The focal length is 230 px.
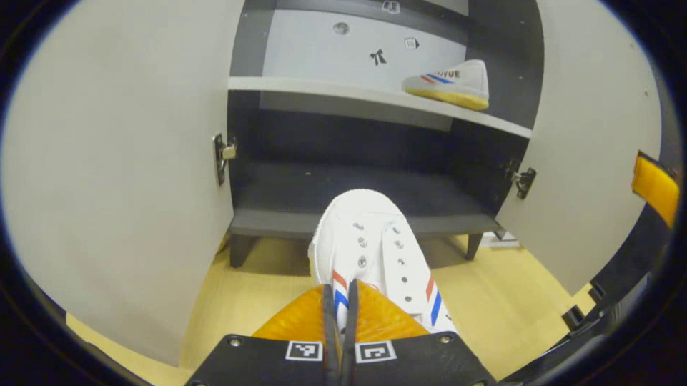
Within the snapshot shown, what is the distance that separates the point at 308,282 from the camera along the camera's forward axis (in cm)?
32.4

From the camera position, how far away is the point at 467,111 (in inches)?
9.45

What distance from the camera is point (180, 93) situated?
0.358 ft

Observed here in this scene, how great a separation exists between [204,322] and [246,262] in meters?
0.139

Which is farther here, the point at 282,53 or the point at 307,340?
the point at 282,53

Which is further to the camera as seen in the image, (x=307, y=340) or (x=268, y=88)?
(x=268, y=88)

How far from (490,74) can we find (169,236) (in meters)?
0.608

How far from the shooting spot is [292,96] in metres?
0.440

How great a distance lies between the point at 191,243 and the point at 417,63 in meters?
0.566

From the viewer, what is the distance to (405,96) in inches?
8.49

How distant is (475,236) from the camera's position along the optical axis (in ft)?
1.282

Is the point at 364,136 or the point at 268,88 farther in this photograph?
the point at 364,136

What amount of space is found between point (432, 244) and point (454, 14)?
2.131ft

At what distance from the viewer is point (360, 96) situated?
0.206m

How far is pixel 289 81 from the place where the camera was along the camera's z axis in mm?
185

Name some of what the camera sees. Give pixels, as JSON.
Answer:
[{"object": "grey open-doored shoe cabinet", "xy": [96, 128]}]

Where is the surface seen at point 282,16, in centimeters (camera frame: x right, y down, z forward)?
(-12.6, -41.2, 32.5)

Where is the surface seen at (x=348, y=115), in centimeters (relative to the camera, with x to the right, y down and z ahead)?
(1.2, -19.7, 48.5)
